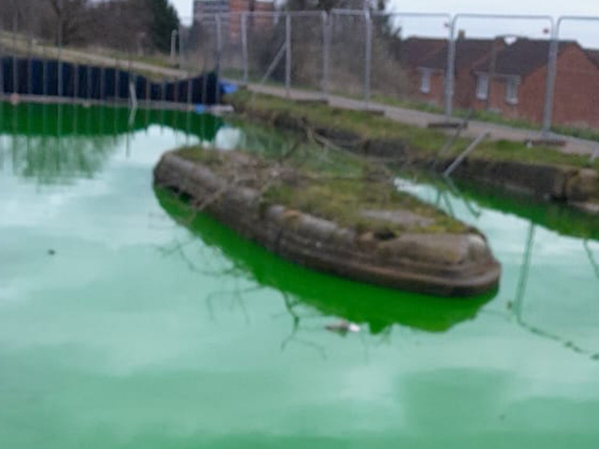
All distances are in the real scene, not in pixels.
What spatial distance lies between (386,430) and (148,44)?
36.8 meters

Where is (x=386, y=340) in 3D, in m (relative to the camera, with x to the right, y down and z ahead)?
(0.57, 0.77, 6.27)

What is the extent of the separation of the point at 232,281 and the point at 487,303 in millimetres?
1998

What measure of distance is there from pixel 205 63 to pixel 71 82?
15.0 ft

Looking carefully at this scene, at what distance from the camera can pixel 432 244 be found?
7166 mm

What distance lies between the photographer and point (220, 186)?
9.53 metres

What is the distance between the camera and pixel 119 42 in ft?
128

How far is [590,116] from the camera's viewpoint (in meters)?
13.3

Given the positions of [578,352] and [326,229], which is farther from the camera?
[326,229]

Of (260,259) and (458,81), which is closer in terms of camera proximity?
(260,259)

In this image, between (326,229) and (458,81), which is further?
(458,81)

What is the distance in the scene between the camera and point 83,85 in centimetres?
2138

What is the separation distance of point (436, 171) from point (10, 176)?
225 inches

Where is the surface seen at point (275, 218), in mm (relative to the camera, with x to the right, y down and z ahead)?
(-215, -50, 8304)

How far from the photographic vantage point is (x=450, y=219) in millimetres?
7790

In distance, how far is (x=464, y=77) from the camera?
55.5 ft

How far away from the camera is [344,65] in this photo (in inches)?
745

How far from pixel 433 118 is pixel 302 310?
383 inches

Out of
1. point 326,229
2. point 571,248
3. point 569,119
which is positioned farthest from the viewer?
point 569,119

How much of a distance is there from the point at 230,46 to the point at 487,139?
11.7 m

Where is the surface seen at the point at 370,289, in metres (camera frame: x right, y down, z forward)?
(0.54, 0.50, 7.21)

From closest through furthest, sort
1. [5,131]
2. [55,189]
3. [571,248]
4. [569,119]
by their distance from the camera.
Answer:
[571,248]
[55,189]
[569,119]
[5,131]

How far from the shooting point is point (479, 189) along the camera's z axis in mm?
12159
